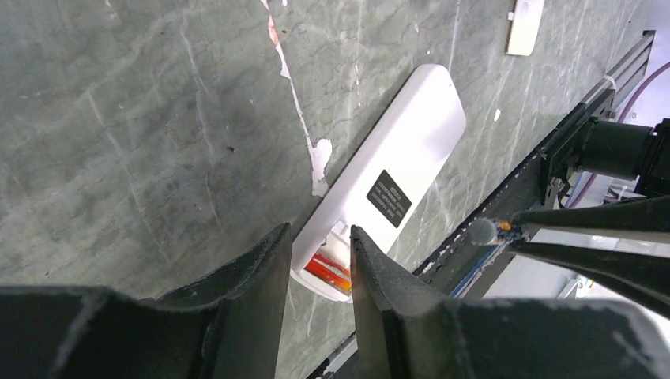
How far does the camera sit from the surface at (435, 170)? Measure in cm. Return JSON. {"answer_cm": 20}
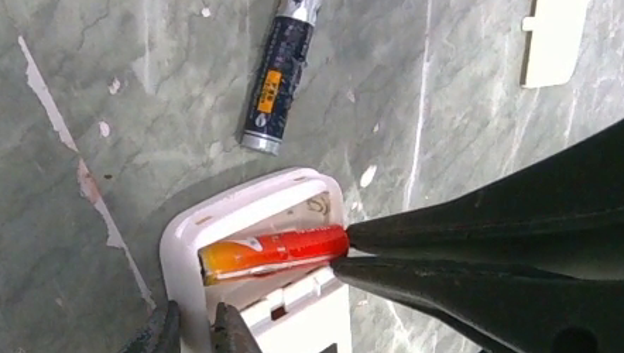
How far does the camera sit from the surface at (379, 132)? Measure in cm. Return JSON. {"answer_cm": 20}
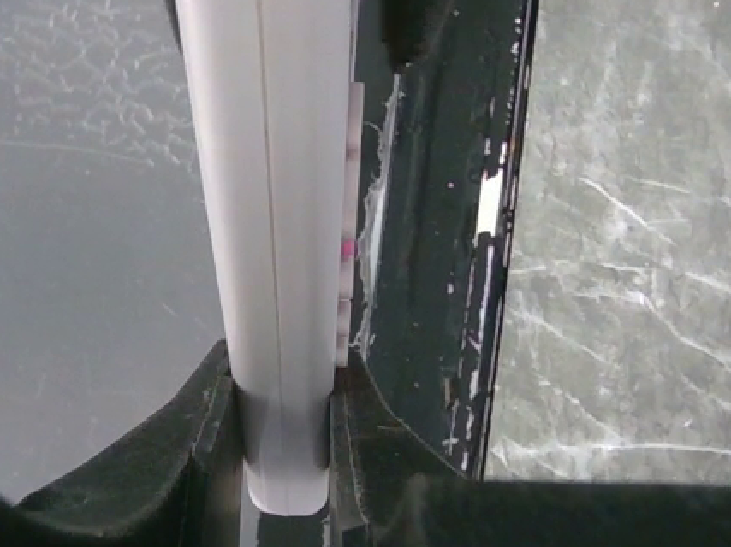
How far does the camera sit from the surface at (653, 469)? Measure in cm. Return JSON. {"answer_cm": 35}
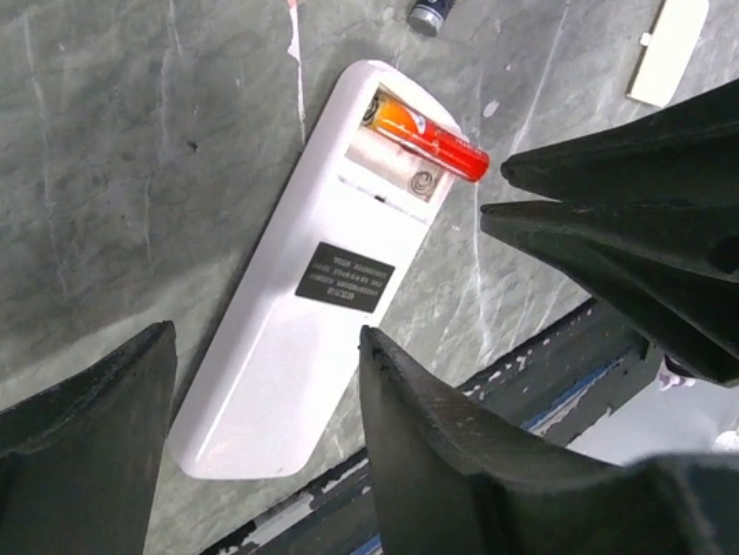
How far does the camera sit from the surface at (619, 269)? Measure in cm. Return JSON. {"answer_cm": 17}
